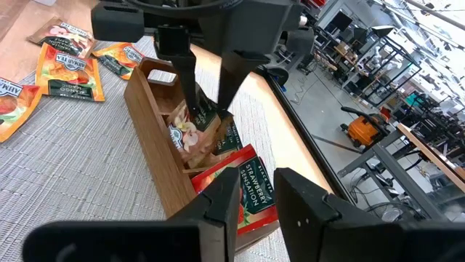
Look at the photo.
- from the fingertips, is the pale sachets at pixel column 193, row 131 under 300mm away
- Yes.
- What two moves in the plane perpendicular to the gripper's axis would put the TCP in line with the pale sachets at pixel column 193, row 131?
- Left 54mm, down 30mm.
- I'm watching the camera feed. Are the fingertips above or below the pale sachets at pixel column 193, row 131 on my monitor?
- Below.
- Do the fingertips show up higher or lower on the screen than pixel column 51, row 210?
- Higher.
